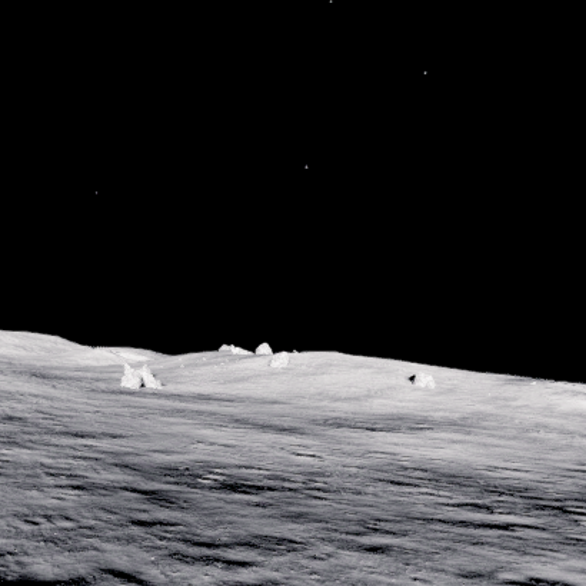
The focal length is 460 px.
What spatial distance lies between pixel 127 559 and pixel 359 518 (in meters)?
7.52

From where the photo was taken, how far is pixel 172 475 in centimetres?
1682

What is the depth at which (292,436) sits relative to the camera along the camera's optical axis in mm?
31451

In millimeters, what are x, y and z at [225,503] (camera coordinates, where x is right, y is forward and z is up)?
(-2186, 13864, -6572)

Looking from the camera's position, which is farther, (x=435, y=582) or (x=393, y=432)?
(x=393, y=432)

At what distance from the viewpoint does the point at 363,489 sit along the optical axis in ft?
59.7

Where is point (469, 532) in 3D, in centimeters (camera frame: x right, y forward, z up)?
(497, 1405, -705)

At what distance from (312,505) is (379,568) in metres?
4.85

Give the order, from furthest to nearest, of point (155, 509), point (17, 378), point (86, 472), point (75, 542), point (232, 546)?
point (17, 378) → point (86, 472) → point (155, 509) → point (232, 546) → point (75, 542)

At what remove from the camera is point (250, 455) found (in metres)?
23.2

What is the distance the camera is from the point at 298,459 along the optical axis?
23481 millimetres

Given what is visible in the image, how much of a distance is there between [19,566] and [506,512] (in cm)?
1571

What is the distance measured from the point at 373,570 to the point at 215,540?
142 inches

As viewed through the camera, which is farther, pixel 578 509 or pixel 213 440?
pixel 213 440

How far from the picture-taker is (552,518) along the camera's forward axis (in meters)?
17.1

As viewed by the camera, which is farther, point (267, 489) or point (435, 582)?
point (267, 489)

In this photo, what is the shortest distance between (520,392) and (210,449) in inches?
2455

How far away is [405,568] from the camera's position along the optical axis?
10559 mm

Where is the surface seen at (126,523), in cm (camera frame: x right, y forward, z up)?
(-424, 1100, -587)

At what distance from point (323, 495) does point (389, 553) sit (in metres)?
5.37

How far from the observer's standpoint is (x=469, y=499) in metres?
18.6

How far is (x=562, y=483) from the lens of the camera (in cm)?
2480

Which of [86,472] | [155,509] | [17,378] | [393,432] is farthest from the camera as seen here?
[17,378]
